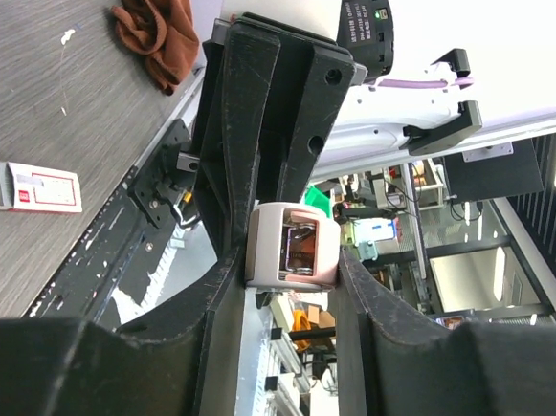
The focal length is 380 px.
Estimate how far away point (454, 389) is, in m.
0.03
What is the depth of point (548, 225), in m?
3.88
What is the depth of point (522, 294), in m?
4.08
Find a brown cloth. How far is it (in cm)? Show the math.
Position in the image: (154, 25)
Endpoints: (123, 42), (192, 28)
Size in pixels = √((192 − 123)² + (42 − 28)²) = 70 px
Actual size ≈ 10.0 cm
Depth = focal length × actual size ÷ size in pixels = 380 × 10.0 ÷ 70 = 54.3 cm
